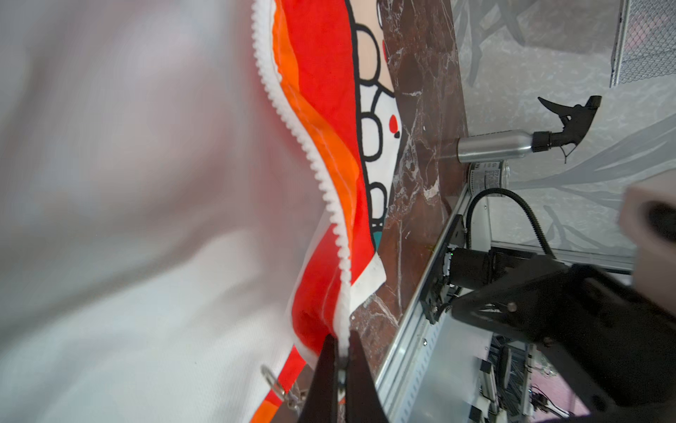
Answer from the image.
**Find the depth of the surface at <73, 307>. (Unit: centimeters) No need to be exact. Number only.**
10

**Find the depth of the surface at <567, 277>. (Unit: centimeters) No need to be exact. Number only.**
17

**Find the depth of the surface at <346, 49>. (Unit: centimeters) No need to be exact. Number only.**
12

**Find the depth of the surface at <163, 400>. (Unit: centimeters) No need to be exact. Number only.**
13

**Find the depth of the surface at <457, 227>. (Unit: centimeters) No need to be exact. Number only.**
46

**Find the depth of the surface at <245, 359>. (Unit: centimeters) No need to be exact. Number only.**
16

